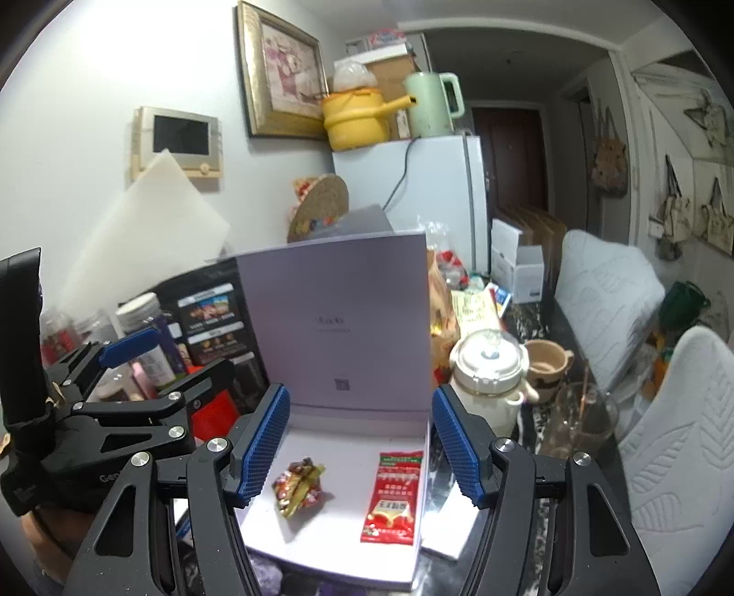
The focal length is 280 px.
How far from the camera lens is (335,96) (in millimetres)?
721

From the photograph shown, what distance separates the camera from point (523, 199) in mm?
2963

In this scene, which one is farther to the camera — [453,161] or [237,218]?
[453,161]

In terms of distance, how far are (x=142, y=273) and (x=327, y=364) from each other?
0.356 m

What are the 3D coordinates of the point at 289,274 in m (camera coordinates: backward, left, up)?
(-0.306, 0.080, 0.043)

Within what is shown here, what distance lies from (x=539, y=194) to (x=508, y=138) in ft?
2.653

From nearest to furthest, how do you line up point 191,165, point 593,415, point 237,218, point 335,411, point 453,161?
point 593,415 → point 335,411 → point 191,165 → point 237,218 → point 453,161

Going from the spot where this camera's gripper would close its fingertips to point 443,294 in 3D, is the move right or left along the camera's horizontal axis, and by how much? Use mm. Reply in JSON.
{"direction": "right", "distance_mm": 83}

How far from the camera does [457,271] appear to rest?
670mm

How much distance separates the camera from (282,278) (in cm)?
31.0

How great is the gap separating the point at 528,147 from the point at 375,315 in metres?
3.720

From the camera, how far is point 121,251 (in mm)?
330

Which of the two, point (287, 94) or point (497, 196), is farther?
point (497, 196)

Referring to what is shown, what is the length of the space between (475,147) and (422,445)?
2.758ft

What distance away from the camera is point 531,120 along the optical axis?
94.87 inches

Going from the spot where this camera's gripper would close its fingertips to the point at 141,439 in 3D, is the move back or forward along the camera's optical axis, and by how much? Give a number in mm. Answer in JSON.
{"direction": "back", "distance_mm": 47}

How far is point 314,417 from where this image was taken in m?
0.389

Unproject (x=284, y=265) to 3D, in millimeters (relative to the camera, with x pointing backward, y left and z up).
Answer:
(-302, 85, 53)

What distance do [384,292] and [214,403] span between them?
0.239 metres

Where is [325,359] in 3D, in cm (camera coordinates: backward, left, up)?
(-34.1, 4.3, -5.7)

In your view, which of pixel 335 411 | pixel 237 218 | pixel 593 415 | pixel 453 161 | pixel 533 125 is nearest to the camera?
pixel 593 415

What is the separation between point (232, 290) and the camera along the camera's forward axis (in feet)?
1.171

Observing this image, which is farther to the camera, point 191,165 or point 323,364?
point 191,165

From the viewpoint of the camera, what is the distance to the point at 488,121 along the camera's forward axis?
2.662m

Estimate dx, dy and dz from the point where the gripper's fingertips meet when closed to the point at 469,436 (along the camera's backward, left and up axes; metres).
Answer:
(0.046, -0.035, -0.005)

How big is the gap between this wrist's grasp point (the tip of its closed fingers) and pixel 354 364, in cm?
20.6

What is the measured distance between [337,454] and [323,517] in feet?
0.330
